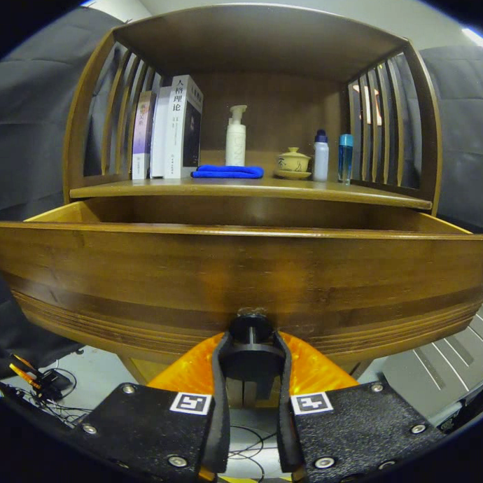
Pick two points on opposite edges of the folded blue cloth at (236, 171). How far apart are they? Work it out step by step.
Physical span: about 13.8 cm
Edges: (194, 171), (263, 172)
Apparent span = sqrt((263 - 194)^2 + (172 - 171)^2) = 69 px
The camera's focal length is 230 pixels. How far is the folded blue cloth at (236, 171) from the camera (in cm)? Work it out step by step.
Depth = focal length * physical span / apparent span = 230 * 13.8 / 69 = 46.0 cm
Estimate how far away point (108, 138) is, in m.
0.309
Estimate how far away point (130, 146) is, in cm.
40.0
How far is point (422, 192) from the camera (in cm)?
26.6
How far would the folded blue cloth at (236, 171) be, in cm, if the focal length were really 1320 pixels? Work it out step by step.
Depth = focal length * physical span / apparent span = 1320 * 13.8 / 69 = 264.0 cm
